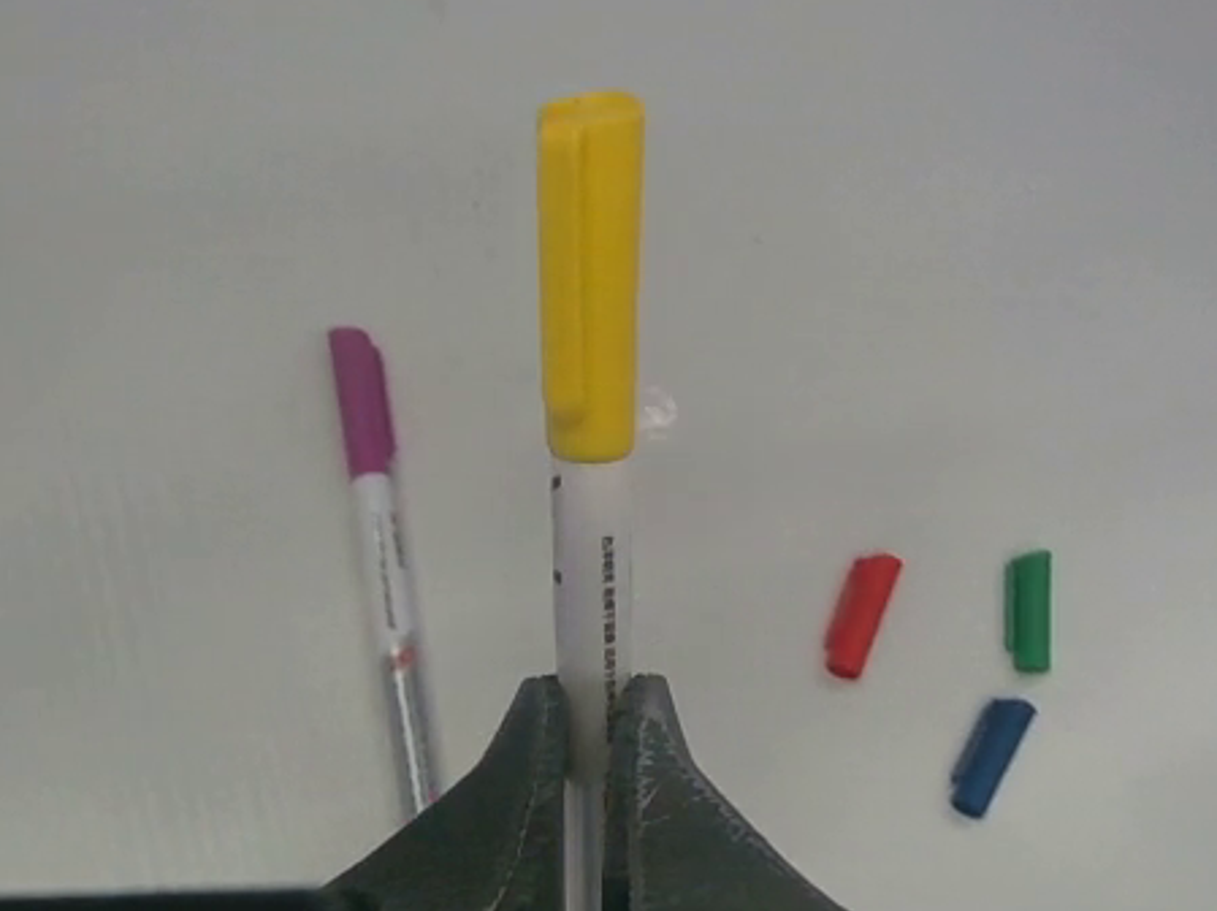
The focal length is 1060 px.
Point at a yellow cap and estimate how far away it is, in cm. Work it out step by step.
Position in the image: (586, 134)
Endpoints: (590, 93), (590, 462)
Apparent size = 462 - 93 = 369 px
Physical size ≈ 4.0 cm
Depth = focal length · physical size / apparent size = 1060 · 4.0 / 369 = 11.5 cm
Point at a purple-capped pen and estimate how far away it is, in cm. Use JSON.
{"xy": [359, 372], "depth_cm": 27.9}
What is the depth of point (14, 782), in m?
0.233
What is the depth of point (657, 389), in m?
0.325
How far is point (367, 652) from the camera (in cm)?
27.0
